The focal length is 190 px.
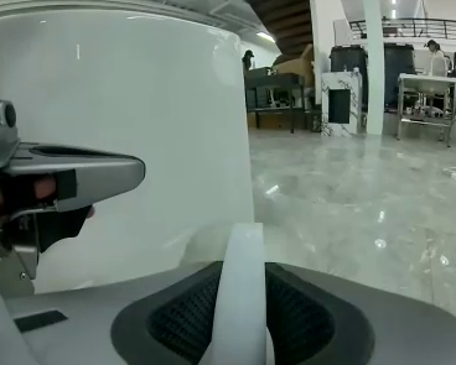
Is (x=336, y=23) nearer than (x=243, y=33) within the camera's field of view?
Yes

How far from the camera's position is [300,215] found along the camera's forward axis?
0.684 m

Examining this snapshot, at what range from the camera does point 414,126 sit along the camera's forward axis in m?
1.741

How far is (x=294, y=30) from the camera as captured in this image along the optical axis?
10.752ft

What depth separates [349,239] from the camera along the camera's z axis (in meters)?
0.517

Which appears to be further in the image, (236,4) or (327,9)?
(236,4)

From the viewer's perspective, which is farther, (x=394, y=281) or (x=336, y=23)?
(x=336, y=23)

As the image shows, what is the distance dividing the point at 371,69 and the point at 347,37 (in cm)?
177.4

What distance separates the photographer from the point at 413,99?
1697 millimetres

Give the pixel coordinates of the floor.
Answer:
(431, 222)

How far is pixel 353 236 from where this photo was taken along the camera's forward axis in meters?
0.522

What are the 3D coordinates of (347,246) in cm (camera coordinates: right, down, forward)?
(35.9, 20.2, 49.1)

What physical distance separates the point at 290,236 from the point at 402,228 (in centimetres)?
41.5

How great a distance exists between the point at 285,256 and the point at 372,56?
2.777 m

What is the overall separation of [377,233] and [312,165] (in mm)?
755

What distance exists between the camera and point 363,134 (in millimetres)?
2091

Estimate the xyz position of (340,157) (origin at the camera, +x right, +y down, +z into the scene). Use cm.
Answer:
(86.2, -18.6, 128.3)

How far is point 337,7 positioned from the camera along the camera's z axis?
2627mm
